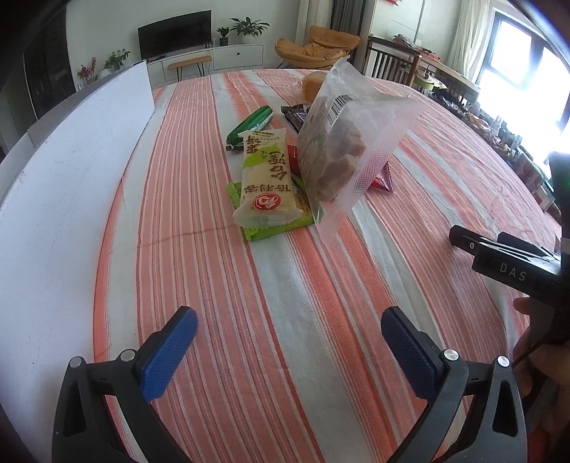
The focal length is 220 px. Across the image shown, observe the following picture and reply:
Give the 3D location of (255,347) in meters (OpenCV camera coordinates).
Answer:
(-0.018, 0.057, 0.112)

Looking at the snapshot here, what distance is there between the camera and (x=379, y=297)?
0.437 ft

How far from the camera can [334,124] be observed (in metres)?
0.11

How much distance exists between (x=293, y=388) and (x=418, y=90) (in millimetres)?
2308

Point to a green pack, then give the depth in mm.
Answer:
(277, 228), 146 mm

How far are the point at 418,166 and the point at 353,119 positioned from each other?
18.5 cm

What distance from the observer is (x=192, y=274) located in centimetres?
13.2

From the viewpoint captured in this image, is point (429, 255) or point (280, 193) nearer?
point (280, 193)

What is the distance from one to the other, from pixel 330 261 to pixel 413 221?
94 millimetres

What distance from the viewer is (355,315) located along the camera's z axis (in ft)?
0.41

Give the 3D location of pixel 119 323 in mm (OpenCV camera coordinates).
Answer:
(-112, 53, 106)

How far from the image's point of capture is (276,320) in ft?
0.40

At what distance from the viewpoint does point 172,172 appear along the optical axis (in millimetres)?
186

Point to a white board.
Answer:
(71, 178)

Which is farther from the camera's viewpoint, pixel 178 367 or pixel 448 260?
pixel 448 260

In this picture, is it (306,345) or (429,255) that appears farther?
(429,255)

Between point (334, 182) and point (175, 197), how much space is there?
0.430 ft

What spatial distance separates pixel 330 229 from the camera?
5.66 inches

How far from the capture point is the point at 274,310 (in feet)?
0.41
